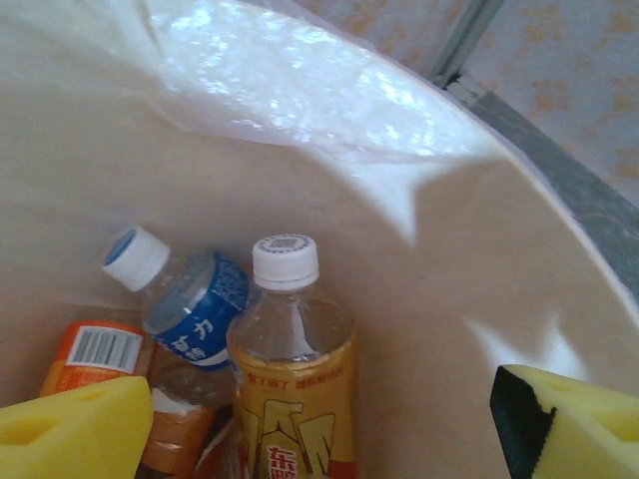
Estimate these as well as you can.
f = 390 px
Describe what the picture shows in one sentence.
Several plastic drink bottles with white caps and colourful labels lie inside a large pale bin with a clear plastic liner, with yellow gripper fingers at the lower edges.

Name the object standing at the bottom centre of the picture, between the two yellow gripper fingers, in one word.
Bottle

Robot, is the yellow-labelled bottle located at (295, 369) under 5 in from your finger tips? Return a boolean.
True

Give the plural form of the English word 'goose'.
Geese

How far apart are the fingertips and the bin located at (449, 299) (inches)? A rough figure will do. Just the number.
3

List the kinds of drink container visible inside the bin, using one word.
Bottles

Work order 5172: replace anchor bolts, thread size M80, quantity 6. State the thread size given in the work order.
M80

